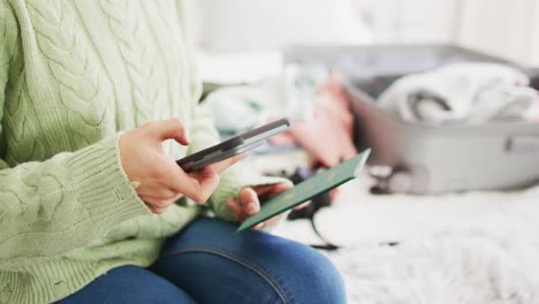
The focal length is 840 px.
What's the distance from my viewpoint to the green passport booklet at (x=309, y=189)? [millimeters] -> It's roughly 744 millimeters from the lens.
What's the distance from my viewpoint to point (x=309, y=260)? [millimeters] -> It's roughly 770 millimeters from the lens.
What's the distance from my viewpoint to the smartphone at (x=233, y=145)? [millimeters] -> It's roughly 667 millimeters from the lens.
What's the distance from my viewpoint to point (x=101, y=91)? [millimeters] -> It's roughly 745 millimeters from the lens.
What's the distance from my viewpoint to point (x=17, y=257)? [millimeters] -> It's roughly 696 millimeters from the lens.
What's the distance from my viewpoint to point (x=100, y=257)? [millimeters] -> It's roughly 766 millimeters from the lens.
